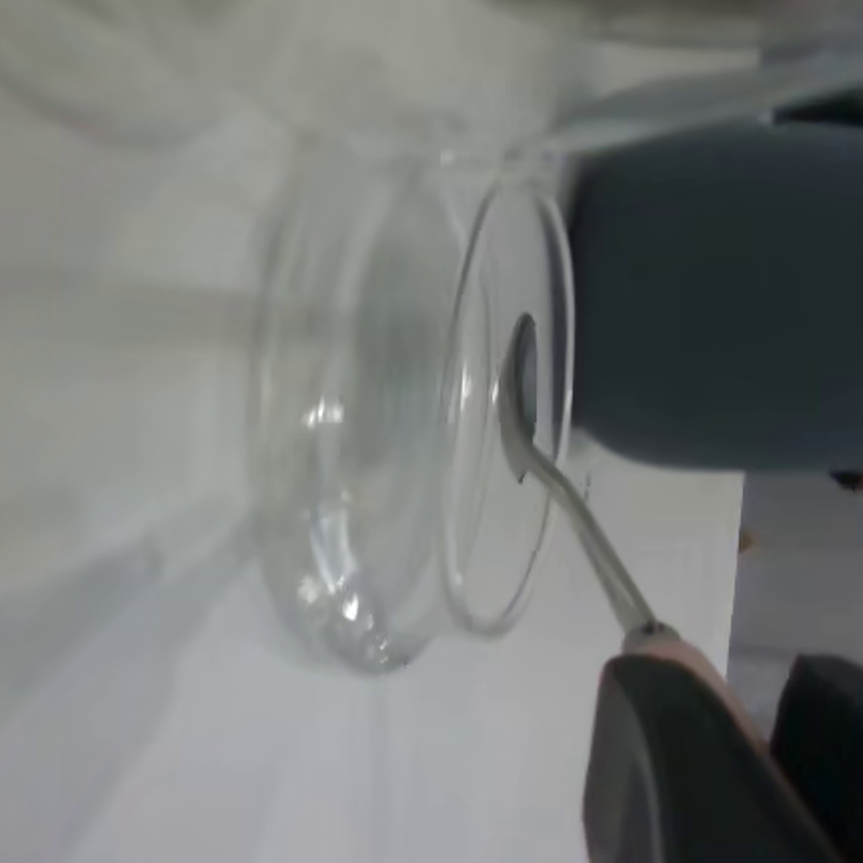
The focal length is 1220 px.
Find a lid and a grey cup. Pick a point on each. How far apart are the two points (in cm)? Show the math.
Lid: pixel (495, 555), depth ≈ 29.4 cm
Grey cup: pixel (723, 297), depth ≈ 28.5 cm
Difference across the image ≈ 7.9 cm
Depth difference = 29.4 - 28.5 = 0.9 cm
Distance = √(difference across the image² + depth difference²) = √(7.9² + 0.9²) = 8.0 cm
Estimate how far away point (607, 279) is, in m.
0.302
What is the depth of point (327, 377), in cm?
19.6
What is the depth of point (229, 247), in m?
0.163
